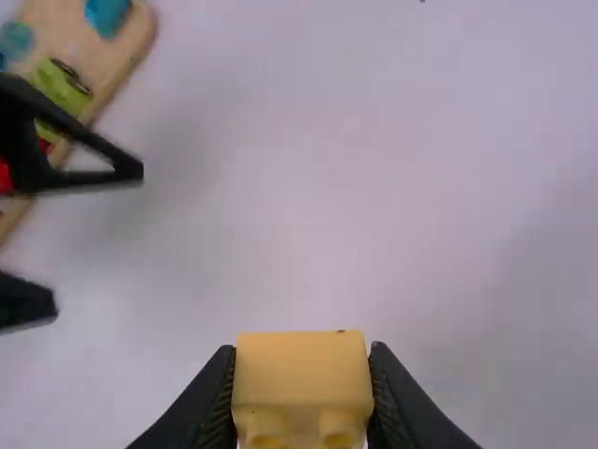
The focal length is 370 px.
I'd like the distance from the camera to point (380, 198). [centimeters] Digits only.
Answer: 20.9
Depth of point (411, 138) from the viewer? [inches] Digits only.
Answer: 8.3
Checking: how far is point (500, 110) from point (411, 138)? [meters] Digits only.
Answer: 0.046
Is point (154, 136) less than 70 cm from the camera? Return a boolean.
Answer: true
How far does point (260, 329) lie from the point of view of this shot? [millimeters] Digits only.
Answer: 219
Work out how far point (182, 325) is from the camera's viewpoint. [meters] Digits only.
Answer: 0.247
